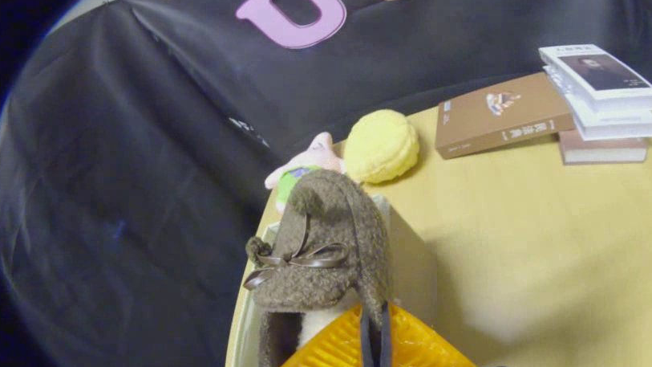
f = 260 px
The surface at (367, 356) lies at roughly 84 mm from the camera.
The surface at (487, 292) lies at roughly 281 mm from the camera.
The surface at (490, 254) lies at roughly 314 mm from the camera.
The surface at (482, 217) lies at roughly 360 mm from the camera.
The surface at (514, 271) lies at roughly 275 mm from the camera.
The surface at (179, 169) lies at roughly 696 mm from the camera.
